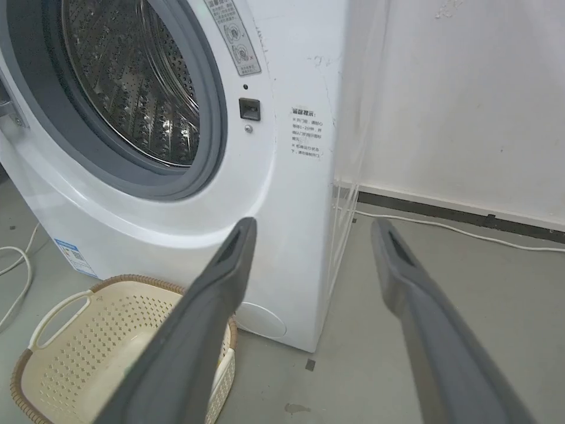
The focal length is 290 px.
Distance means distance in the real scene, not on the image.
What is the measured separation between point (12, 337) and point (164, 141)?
0.554 meters

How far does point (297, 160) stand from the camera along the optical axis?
296mm

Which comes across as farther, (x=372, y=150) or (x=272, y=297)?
(x=372, y=150)

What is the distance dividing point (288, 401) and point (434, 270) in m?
0.472

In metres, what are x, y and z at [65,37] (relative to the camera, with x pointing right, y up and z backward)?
(-0.330, 0.266, -0.445)

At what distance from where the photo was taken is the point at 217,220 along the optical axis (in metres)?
0.435

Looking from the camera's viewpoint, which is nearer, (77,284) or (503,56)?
(503,56)

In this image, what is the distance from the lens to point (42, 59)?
1.399 feet

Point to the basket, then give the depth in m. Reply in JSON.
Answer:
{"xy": [96, 348], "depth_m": 0.558}

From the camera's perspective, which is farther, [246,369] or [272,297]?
[246,369]

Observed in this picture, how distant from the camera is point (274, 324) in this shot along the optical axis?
1.742 ft

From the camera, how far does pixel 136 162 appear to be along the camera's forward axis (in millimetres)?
525

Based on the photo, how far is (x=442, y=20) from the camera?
57.2cm

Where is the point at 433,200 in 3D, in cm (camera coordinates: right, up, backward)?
(45.1, 3.5, -81.9)

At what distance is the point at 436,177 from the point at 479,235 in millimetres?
217

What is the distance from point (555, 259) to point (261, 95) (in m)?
0.915

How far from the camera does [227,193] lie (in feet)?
1.289

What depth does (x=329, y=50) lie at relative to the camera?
0.224 m
